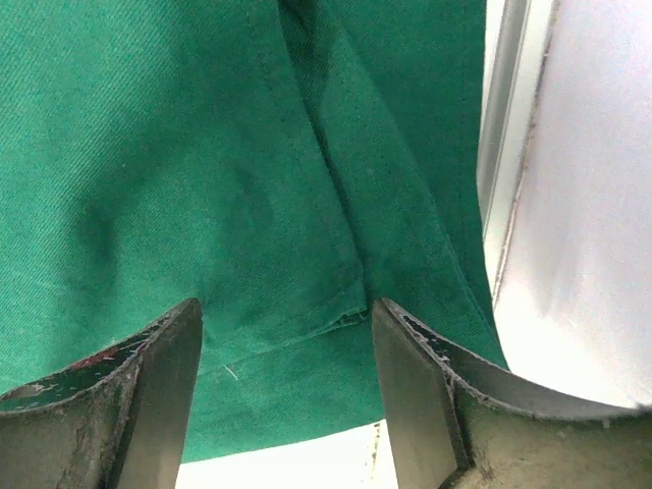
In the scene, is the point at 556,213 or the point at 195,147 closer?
the point at 195,147

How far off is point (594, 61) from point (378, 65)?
0.228 ft

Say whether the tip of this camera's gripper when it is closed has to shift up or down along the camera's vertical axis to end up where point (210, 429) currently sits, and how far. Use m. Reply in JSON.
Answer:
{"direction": "down", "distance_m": 0.052}

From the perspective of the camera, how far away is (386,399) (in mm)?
125

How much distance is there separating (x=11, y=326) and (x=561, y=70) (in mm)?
204

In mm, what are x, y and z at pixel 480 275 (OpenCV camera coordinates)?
(55, 11, 160)

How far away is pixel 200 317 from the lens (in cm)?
13.7

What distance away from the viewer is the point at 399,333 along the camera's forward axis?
112 millimetres

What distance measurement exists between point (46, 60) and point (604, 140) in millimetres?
163

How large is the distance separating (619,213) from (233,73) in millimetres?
122

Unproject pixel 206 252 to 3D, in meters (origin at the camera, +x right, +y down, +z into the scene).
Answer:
(-0.038, 0.002, 0.138)

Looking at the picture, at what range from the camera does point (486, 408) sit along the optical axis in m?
0.06

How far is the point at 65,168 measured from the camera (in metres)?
0.12

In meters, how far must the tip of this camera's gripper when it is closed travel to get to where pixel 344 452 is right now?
0.10

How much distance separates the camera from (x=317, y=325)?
154 mm

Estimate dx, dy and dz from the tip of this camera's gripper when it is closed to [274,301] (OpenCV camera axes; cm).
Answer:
(-0.4, -0.2, 0.1)

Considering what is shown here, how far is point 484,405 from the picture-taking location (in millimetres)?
65

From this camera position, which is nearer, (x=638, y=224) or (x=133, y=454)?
(x=133, y=454)

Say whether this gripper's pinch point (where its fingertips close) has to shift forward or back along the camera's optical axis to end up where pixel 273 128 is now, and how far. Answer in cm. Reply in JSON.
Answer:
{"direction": "back", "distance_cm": 1.9}

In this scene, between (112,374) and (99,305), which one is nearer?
(112,374)

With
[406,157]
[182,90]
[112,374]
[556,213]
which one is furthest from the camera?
[556,213]

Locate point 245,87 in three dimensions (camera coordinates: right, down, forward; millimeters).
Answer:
(-23, -44, 121)

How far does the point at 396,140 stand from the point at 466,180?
1.35 inches

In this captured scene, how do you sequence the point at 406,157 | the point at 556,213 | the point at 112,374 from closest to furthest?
the point at 112,374, the point at 406,157, the point at 556,213

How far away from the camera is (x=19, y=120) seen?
0.11 m

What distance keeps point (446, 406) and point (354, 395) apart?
0.299ft

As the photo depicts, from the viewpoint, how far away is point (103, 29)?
0.10 metres
